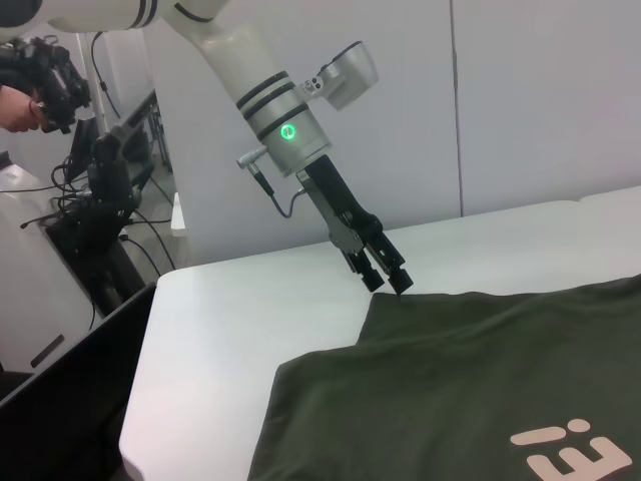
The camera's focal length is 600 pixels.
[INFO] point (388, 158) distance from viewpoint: 86.1cm.
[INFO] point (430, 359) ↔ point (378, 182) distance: 41.3cm.
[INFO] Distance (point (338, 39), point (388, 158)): 17.5cm.
